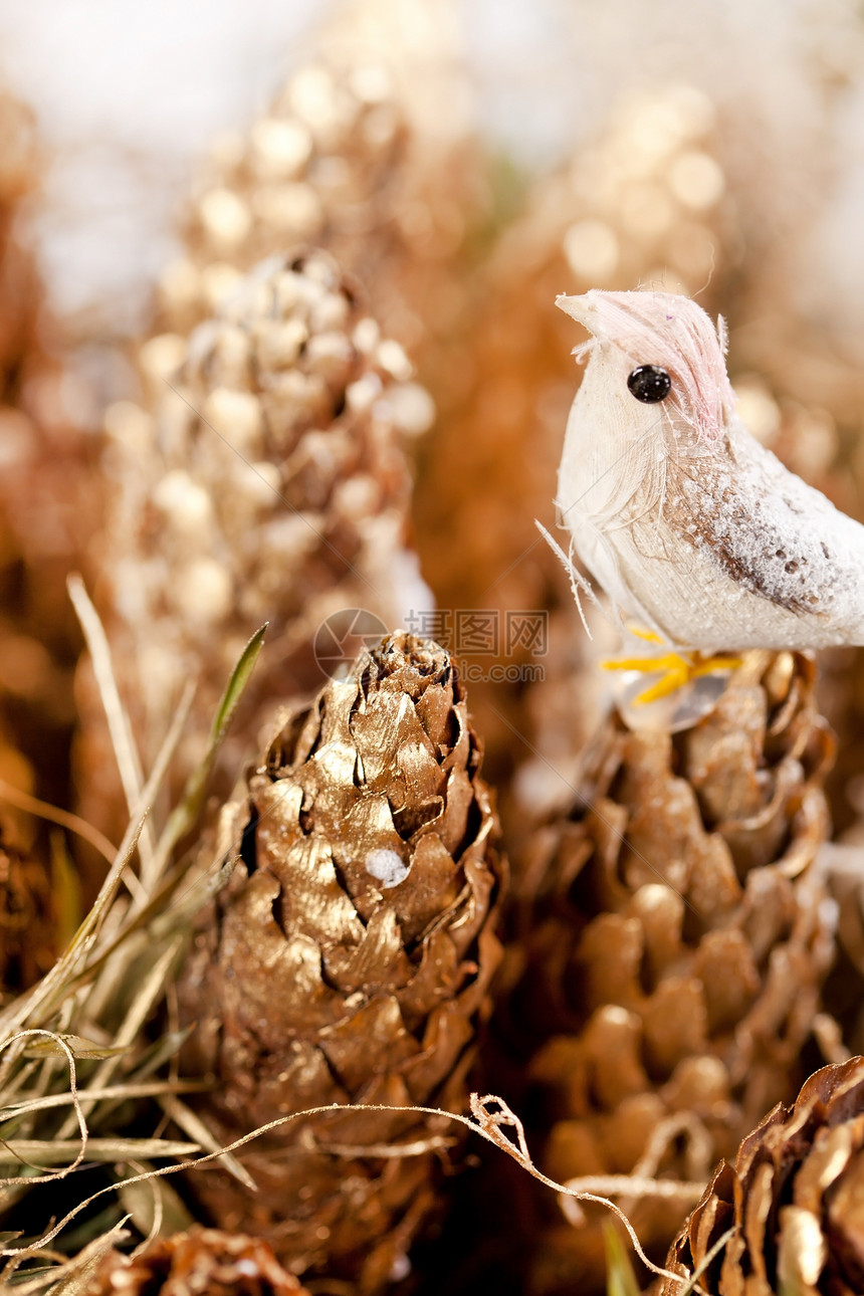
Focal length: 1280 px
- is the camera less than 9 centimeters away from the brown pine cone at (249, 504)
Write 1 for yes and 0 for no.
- 0
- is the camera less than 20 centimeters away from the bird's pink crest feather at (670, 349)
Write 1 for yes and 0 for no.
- 1
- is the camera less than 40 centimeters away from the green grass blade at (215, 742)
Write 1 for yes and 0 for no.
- 1
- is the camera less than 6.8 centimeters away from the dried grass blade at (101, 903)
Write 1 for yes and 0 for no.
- 0
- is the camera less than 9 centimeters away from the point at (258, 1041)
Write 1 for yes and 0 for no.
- 0
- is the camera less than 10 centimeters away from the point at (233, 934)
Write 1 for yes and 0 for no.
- 0
